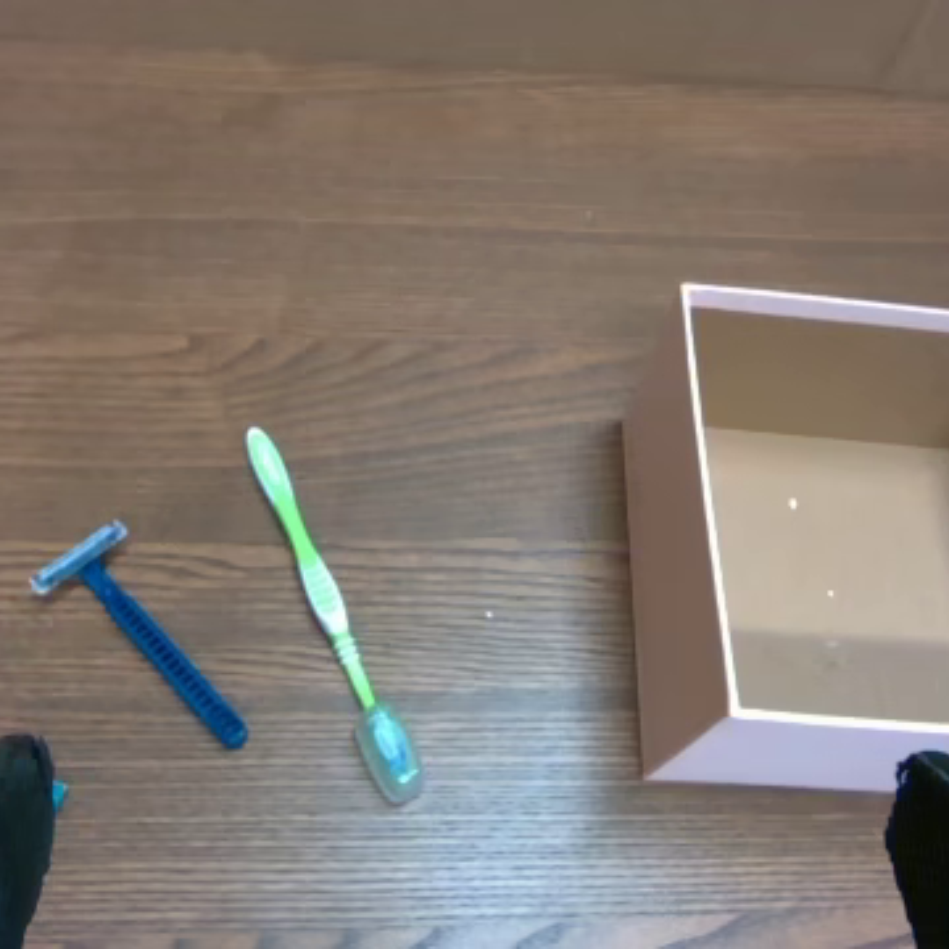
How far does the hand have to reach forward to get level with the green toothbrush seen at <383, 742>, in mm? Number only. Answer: 187
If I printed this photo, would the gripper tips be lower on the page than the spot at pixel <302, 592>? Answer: yes
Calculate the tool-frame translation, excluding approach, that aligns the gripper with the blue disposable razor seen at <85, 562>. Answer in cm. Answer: 16.9 left, 12.3 down
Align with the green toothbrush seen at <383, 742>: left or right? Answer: left
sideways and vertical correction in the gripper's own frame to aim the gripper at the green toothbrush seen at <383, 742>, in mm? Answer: 37 left, 171 down
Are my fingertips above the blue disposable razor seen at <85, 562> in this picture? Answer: no
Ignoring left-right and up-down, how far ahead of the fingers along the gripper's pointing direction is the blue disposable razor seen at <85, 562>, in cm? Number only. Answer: 24.3
